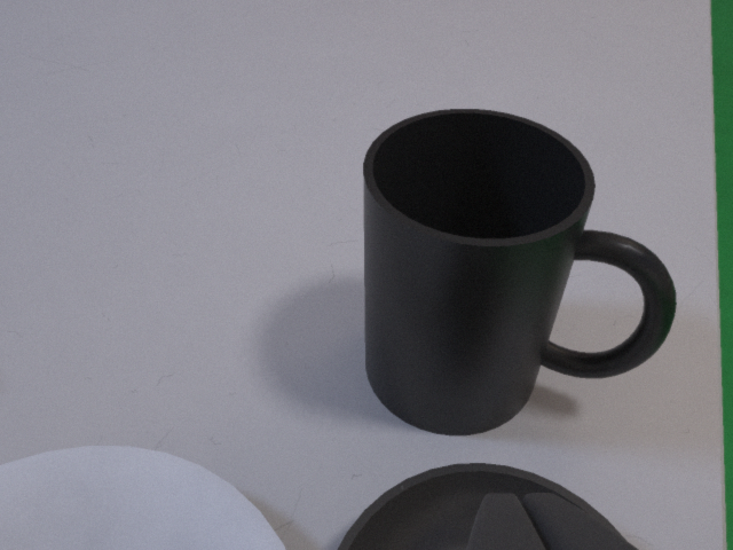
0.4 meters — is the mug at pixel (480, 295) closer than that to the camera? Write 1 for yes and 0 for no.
1
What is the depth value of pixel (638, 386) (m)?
Roughly 0.261 meters.
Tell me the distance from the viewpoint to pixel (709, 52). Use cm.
Looks like 47.7 centimeters.
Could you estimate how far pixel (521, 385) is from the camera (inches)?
Depth: 9.2 inches.
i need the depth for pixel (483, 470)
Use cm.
Roughly 20.8 centimeters from the viewpoint.
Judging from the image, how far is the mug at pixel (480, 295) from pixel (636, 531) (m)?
It comes to 0.107 meters.
